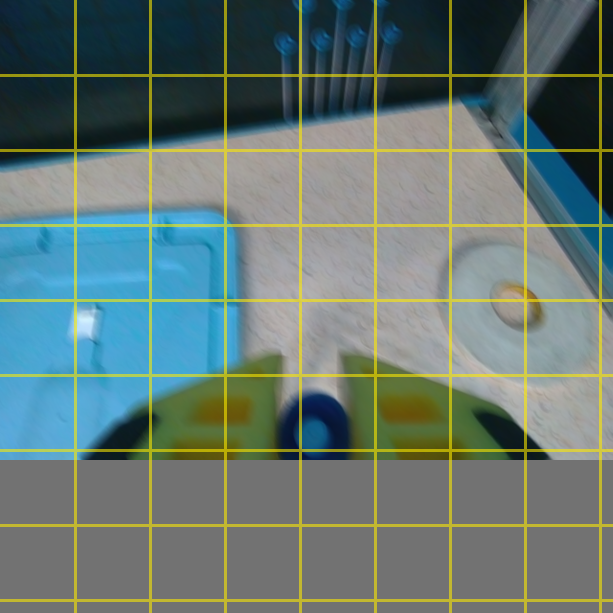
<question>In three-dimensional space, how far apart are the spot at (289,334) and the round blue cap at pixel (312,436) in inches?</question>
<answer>9.3 in.</answer>
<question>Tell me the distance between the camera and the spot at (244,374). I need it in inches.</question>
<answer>3.1 in.</answer>
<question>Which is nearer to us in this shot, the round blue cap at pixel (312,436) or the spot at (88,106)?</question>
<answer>The round blue cap at pixel (312,436).</answer>
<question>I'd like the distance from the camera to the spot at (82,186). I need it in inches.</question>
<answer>14.7 in.</answer>
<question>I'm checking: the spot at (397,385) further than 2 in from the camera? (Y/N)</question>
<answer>Y.</answer>
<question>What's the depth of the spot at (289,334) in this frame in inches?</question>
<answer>11.9 in.</answer>
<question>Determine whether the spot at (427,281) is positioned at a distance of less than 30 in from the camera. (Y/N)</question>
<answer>Y.</answer>
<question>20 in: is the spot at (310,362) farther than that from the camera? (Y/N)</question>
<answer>N.</answer>
